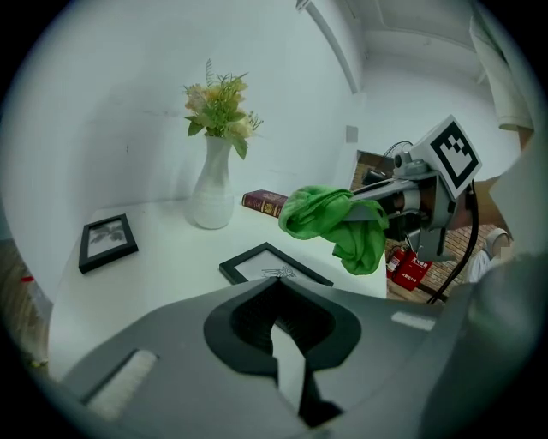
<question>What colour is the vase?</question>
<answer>White</answer>
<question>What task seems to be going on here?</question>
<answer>Wiping or tidying a table</answer>
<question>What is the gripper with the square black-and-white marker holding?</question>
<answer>It is holding a bright green cloth.</answer>
<question>Find out if the spot at (336, 225) is farther than 12 centimeters from the camera</question>
<answer>Yes</answer>
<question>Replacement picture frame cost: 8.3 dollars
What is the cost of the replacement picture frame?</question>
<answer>The replacement picture frame costs 8.3 dollars.</answer>
